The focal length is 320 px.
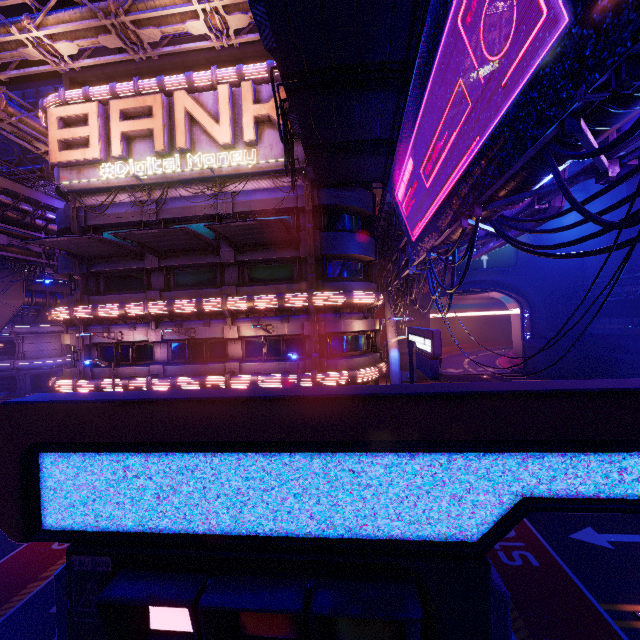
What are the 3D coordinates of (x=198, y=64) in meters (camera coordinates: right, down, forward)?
(-8.38, -17.63, 22.08)

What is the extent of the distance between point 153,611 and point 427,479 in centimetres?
187

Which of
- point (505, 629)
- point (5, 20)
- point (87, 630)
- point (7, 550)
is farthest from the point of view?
point (5, 20)

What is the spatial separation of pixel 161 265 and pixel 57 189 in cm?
1000

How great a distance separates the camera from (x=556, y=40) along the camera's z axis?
4.62m

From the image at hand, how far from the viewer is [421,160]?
11.3 metres

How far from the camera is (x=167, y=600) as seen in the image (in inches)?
66.6

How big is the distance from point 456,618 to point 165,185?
22.8 metres

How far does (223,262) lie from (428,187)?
1293cm

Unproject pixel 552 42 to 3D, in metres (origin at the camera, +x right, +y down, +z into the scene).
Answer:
(3.41, -4.08, 4.70)

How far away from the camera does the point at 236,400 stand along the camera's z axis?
73.1 inches

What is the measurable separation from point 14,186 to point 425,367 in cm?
3145

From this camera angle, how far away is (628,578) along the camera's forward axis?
9305mm

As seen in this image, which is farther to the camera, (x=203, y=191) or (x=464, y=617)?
(x=203, y=191)

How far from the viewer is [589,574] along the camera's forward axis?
952cm

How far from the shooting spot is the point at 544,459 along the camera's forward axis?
1.71 m

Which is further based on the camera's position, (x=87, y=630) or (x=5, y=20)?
(x=5, y=20)

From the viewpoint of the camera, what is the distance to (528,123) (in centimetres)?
574

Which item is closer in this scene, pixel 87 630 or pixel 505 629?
pixel 505 629

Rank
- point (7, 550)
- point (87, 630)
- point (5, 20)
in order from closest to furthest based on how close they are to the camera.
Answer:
point (87, 630)
point (7, 550)
point (5, 20)

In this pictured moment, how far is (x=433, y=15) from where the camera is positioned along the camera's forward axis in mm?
7352

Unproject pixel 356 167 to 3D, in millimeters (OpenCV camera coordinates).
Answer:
(1916, -8005, 16797)

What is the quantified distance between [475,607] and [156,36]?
2525 cm
